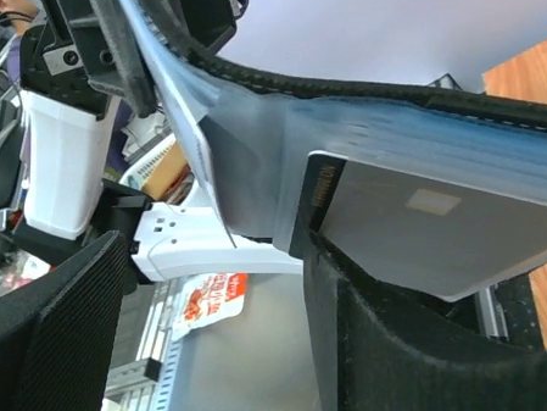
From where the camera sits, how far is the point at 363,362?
0.085 metres

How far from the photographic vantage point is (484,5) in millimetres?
604

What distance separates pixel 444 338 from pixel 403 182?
0.038 metres

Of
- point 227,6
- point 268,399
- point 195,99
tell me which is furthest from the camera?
point 268,399

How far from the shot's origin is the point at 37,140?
1.206 ft

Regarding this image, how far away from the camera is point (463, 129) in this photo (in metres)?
0.096

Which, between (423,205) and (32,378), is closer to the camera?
(32,378)

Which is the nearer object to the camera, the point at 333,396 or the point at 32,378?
the point at 32,378

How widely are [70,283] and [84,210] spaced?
360 millimetres

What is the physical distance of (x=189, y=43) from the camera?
0.310 ft

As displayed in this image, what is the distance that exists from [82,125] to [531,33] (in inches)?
21.03

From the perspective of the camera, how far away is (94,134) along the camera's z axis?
357 mm

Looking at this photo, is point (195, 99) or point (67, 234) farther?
point (67, 234)

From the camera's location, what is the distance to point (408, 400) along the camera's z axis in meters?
0.063

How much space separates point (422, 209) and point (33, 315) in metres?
0.080

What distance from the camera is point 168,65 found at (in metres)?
0.097

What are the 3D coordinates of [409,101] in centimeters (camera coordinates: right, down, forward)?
(2.4, -1.9, 9.5)

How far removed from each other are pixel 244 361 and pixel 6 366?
62.1 cm

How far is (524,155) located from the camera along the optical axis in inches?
3.82

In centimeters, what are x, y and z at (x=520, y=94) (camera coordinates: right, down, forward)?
(26.8, -12.1, 58.2)

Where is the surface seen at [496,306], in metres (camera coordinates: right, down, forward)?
(0.197, 0.089, 0.485)

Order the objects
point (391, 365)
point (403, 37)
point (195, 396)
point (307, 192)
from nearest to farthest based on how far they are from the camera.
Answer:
1. point (391, 365)
2. point (307, 192)
3. point (403, 37)
4. point (195, 396)

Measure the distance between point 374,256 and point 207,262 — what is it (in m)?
0.335
